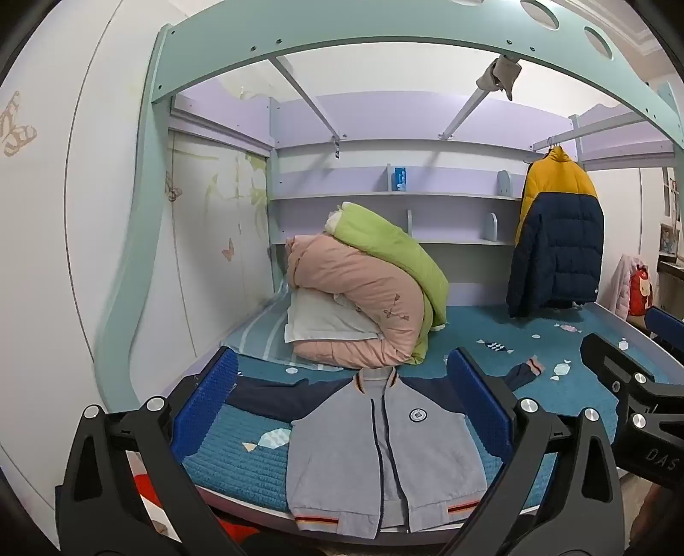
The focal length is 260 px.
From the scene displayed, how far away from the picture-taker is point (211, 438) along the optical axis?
1.795 feet

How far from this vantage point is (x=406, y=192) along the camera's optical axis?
1296mm

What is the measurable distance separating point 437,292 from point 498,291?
0.640m

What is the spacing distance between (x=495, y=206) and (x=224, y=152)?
1410 mm

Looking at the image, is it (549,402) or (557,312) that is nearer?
(549,402)

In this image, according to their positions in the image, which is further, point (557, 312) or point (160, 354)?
point (557, 312)

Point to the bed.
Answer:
(568,350)

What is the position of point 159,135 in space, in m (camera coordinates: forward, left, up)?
(0.602, 0.566, 0.432)

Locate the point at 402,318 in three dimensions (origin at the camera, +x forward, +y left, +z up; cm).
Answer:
(86.3, -20.5, -15.2)

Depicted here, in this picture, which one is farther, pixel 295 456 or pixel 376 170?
pixel 376 170

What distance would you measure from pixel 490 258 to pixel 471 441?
1.138 m

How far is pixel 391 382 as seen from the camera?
2.577ft

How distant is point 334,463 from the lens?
1.609ft

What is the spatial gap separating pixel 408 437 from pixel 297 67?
1886mm

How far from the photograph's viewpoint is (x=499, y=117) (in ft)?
3.651

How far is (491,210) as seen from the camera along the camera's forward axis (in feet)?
4.173

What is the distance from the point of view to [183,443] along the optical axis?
0.203 ft

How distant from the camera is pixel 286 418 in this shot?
2.127 feet
